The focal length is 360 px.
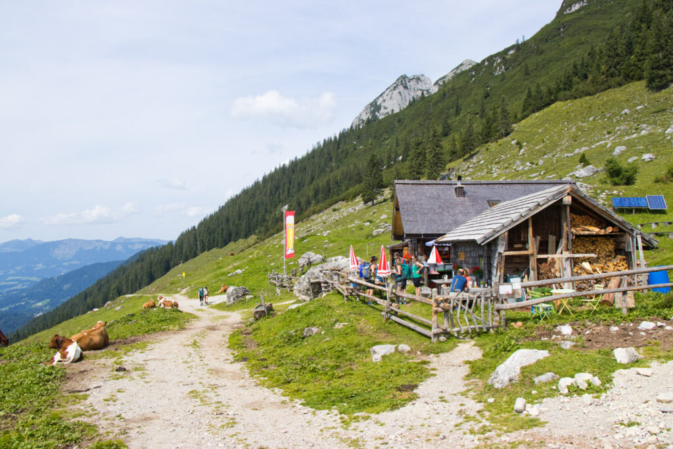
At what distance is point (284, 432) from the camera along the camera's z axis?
7.86 meters

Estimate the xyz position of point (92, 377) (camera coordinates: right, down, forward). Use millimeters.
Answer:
(-8494, 5342, 12633)

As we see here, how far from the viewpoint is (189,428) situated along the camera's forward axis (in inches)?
333

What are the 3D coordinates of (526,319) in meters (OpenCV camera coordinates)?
(6.74, 3.37, 12.82)

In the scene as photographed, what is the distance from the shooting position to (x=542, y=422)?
632cm

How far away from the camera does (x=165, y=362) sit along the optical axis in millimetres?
15047

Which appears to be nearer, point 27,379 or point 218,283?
point 27,379

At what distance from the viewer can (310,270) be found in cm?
3080

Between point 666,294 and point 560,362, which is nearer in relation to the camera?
point 560,362

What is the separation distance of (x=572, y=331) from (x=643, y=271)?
4.24 m

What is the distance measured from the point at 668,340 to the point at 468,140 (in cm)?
7651

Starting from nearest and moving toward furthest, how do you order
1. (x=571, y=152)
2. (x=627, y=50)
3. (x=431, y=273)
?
(x=431, y=273) < (x=571, y=152) < (x=627, y=50)

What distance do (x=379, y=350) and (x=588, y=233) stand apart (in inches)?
473

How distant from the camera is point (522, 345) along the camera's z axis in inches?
397

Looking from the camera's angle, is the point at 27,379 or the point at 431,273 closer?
the point at 27,379

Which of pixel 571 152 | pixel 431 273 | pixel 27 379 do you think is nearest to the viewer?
pixel 27 379

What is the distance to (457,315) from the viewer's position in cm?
1249

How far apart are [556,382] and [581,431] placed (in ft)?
6.69

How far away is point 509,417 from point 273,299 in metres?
28.0

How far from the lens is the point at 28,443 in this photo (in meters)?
7.38

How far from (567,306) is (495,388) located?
6638 millimetres

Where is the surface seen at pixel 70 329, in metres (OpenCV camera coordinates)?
(-36.02, 14.16, 49.06)

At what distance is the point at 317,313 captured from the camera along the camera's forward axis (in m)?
18.2
